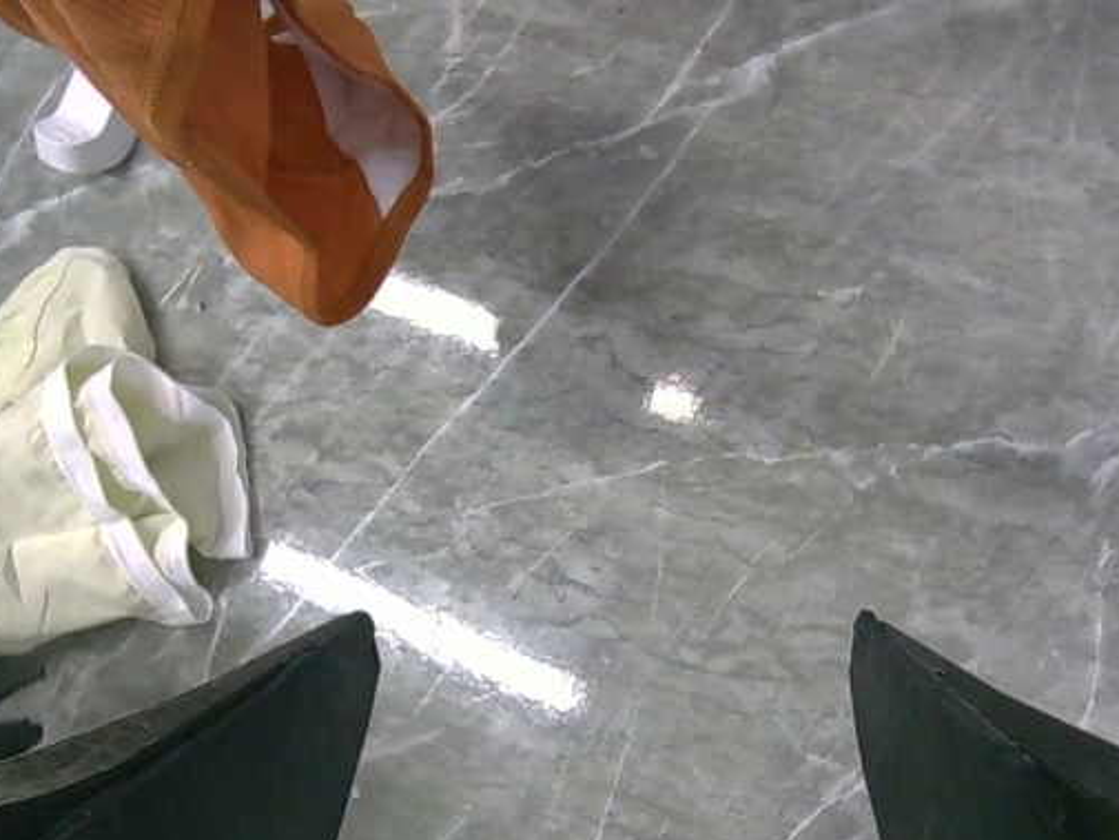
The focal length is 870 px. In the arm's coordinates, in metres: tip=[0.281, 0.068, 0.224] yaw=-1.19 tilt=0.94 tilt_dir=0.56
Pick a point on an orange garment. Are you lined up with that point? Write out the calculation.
Orange garment: pixel (329, 189)
Going straight down, the gripper lands at: (758, 593)
Gap right in the image ≈ -0.123 m
Gap up in the image ≈ 0.133 m
Image right, in the arm's axes = (cos(yaw), sin(yaw)) = (cos(-1.19), sin(-1.19)) = (0.372, -0.928)
Image up, in the arm's axes = (-sin(yaw), cos(yaw)) = (0.928, 0.372)
Move = gap right × image right + gap up × image up = -0.123 × (0.372, -0.928) + 0.133 × (0.928, 0.372) = (0.078, 0.164) m
Target = tip + move = (0.281, 0.068) + (0.078, 0.164) = (0.359, 0.232) m
Length of the move = √(0.078² + 0.164²) = 0.182 m
Lined up (within 0.02 m)? 0.182 ≥ 0.02, so no
